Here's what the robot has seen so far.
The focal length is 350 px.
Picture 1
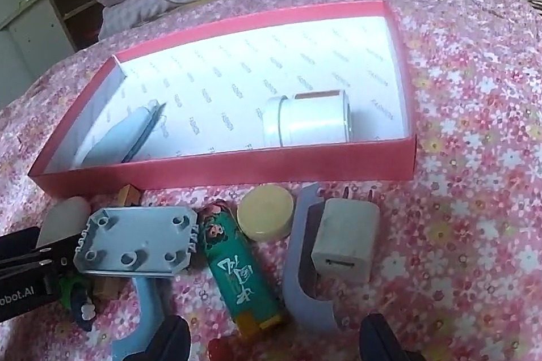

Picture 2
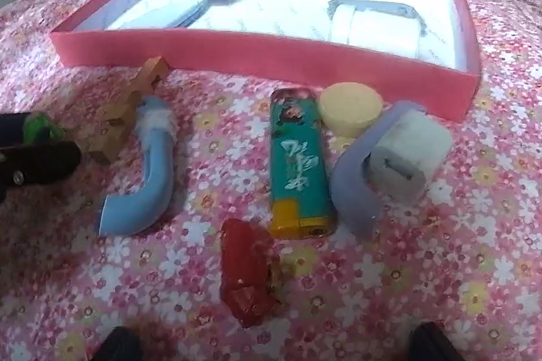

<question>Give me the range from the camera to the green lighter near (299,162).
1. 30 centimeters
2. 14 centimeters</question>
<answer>2</answer>
